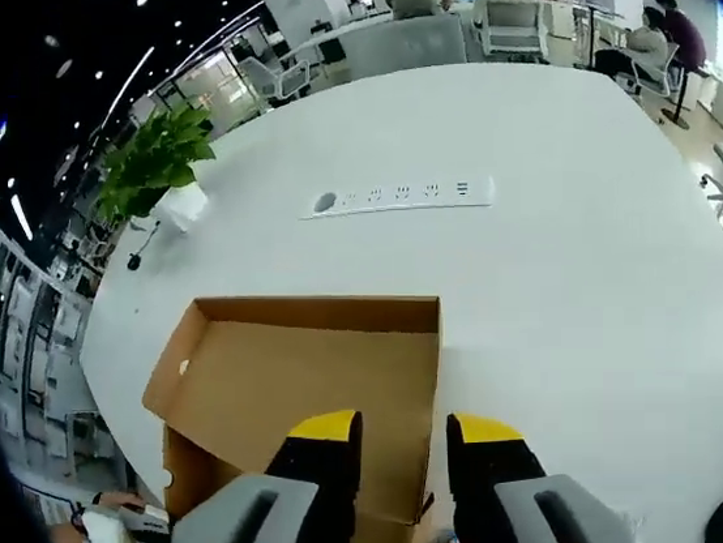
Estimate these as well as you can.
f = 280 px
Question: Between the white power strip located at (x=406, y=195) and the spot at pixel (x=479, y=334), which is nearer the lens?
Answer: spot at pixel (x=479, y=334)

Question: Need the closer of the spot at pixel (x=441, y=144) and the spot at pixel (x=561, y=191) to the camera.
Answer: spot at pixel (x=561, y=191)

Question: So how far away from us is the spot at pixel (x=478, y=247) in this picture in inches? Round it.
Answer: 12

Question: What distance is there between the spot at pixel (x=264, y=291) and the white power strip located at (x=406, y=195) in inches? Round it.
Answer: 10

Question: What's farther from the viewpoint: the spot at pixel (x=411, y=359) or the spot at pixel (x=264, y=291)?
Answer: spot at pixel (x=264, y=291)

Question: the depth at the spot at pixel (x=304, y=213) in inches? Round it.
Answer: 18

